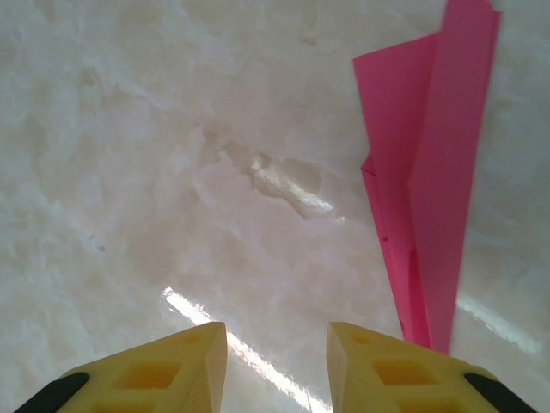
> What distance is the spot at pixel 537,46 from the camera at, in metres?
0.160
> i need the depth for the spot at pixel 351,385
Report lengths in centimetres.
6.7
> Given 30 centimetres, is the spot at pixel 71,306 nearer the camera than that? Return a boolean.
true
